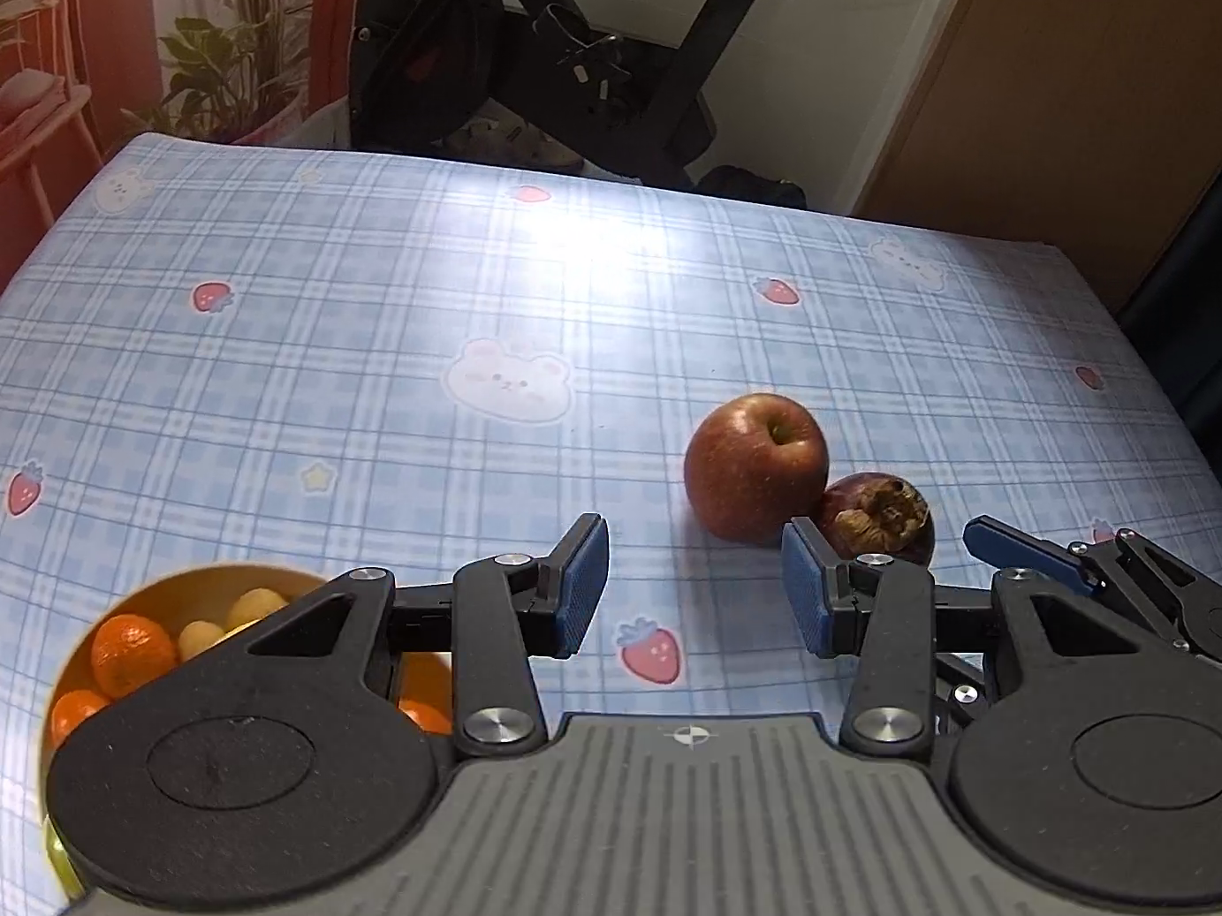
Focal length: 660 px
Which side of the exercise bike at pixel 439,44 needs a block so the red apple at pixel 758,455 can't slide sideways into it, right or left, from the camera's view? Right.
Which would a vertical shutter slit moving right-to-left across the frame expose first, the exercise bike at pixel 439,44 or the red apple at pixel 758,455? The red apple.
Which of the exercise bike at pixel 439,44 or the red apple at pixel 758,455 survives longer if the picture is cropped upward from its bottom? The exercise bike.
